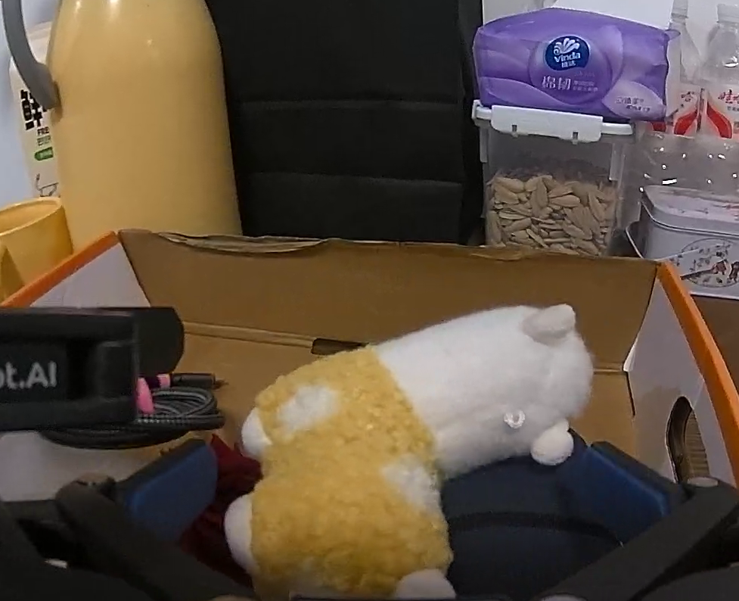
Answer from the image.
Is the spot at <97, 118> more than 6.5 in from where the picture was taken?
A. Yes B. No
A
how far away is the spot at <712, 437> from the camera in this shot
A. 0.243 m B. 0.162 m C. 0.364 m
B
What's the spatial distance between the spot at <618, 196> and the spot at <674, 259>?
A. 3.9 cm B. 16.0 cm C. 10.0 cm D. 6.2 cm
D
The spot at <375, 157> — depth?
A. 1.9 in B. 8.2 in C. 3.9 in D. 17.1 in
D
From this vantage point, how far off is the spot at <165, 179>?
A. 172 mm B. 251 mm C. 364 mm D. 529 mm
C
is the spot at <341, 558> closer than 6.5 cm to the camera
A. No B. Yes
A
